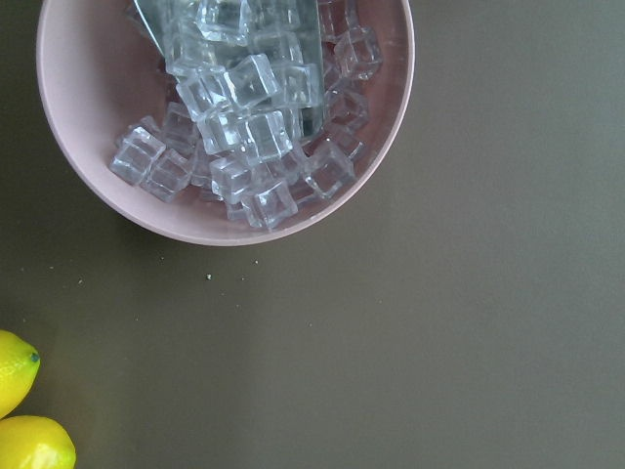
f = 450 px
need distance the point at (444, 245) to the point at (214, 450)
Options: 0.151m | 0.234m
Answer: 0.234m
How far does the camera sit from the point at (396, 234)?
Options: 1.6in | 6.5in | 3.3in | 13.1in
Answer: 13.1in
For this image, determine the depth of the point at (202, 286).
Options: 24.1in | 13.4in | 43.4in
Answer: 13.4in
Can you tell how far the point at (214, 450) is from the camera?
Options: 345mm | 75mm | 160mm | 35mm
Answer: 345mm
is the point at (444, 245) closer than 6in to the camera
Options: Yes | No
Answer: No
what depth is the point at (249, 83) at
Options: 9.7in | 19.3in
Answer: 9.7in
